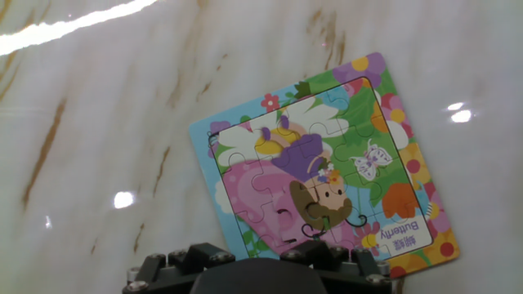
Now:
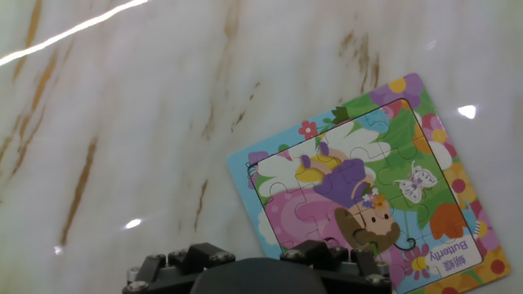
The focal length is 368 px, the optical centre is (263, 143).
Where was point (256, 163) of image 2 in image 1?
[217, 133]
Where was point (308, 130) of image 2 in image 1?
[270, 103]
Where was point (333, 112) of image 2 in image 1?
[296, 86]
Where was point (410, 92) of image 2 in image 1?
[372, 71]
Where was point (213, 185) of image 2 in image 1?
[175, 153]
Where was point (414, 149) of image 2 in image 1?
[372, 128]
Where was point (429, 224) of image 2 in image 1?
[381, 202]
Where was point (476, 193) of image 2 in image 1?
[431, 175]
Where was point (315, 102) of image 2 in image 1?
[279, 76]
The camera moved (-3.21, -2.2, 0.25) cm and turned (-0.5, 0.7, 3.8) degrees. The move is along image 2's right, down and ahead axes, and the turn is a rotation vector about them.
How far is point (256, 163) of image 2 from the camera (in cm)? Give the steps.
In image 1: (217, 133)
Lens distortion: small
Without the rotation = (217, 133) rotated by (0.5, -0.7, -3.8) degrees = (212, 133)
Disparity in x = 212 - 256 = -44 px
Pixels from centre = 212 - 263 = -51 px
Depth = (focal length * move right - pixels from centre * move ahead) / disparity = (368 * (-3.21) - (-51) * 0.25) / (-44) = (-1181.28 - (-12.75)) / (-44) = -1168.53 / (-44) = 26.6 cm
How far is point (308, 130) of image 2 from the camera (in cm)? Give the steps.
In image 1: (270, 103)
Lens distortion: small
Without the rotation = (270, 103) rotated by (0.5, -0.7, -3.8) degrees = (263, 100)
Disparity in x = 263 - 308 = -45 px
Pixels from centre = 263 - 263 = 0 px
Depth = (focal length * move right - pixels from centre * move ahead) / disparity = (368 * (-3.21) - 0 * 0.25) / (-45) = (-1181.28 - 0) / (-45) = -1181.28 / (-45) = 26.3 cm
